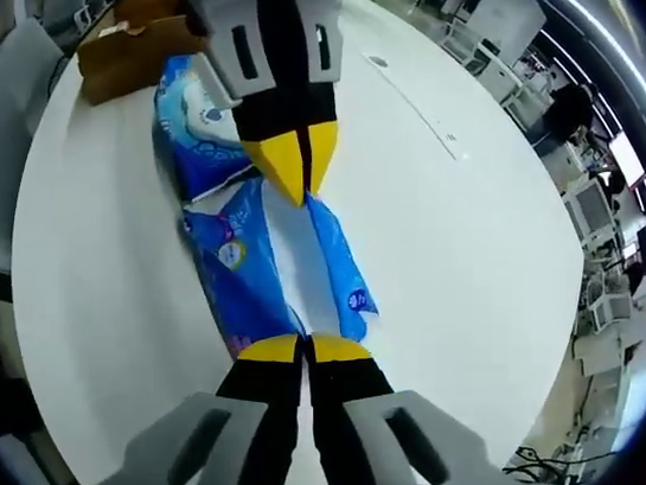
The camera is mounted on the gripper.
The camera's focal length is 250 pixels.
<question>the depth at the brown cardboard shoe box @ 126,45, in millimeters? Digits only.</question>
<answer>138</answer>
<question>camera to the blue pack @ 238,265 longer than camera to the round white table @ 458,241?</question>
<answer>no</answer>
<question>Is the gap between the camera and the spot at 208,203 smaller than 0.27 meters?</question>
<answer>yes</answer>
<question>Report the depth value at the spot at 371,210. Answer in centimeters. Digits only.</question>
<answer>23</answer>
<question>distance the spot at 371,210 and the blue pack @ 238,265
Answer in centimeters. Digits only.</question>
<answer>14</answer>
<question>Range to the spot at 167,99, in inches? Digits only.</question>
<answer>7</answer>
